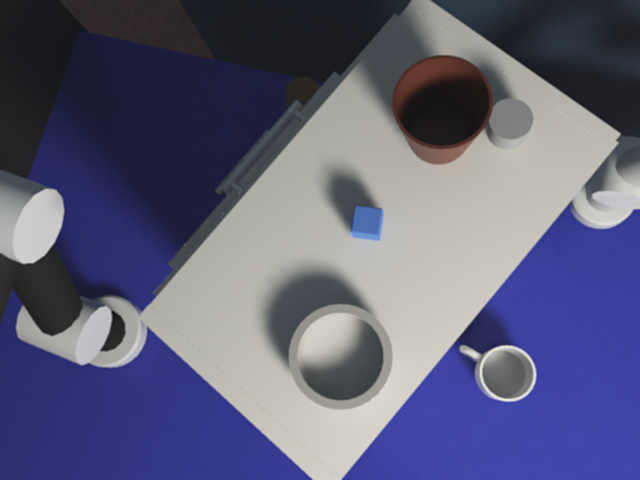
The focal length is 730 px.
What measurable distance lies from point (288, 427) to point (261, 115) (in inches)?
29.56

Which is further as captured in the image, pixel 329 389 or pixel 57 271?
pixel 57 271

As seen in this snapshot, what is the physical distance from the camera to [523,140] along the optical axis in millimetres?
668

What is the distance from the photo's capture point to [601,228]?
117.5 cm

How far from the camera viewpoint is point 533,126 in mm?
679

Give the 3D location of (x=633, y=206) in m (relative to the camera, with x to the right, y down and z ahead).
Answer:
(0.451, -0.048, 1.045)

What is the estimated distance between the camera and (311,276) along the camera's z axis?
67.8 cm

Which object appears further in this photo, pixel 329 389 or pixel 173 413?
pixel 173 413

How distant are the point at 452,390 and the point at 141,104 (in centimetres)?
74.3

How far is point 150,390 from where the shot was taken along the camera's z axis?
122.2cm

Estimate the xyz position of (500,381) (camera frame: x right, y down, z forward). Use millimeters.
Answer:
(286, 224, 1150)

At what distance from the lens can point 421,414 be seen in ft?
3.81

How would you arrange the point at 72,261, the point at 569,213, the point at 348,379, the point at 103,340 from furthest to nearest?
the point at 72,261 > the point at 569,213 > the point at 103,340 > the point at 348,379

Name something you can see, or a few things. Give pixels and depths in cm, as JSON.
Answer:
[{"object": "cylinder", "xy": [509, 123], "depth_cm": 65.4}, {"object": "mug", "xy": [503, 372], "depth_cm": 115.2}, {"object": "cup", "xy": [442, 107], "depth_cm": 69.0}]

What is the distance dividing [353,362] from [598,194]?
0.55 m

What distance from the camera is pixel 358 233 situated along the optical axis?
0.66 m

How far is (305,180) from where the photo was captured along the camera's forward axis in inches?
27.44

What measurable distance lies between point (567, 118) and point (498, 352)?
0.57 m
